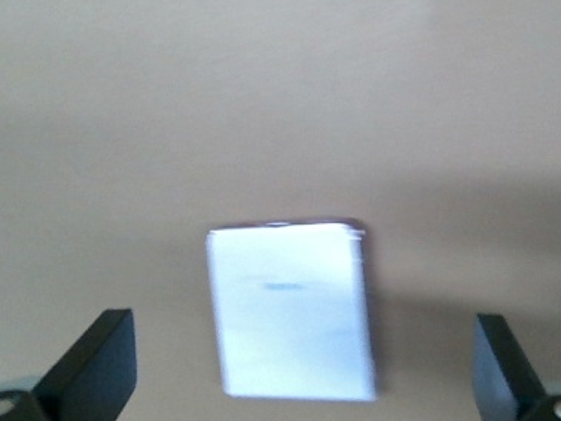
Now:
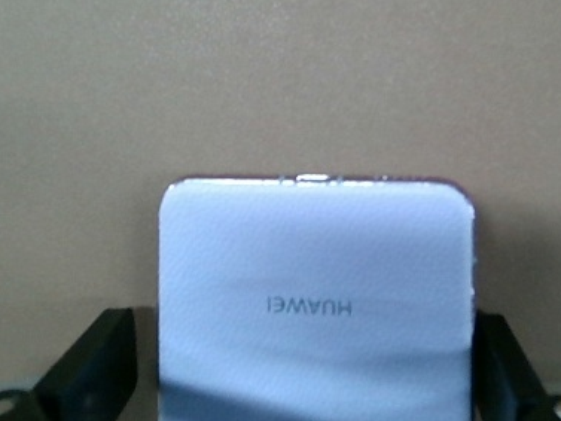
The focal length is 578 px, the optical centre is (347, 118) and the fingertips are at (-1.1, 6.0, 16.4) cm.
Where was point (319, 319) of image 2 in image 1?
[289, 294]
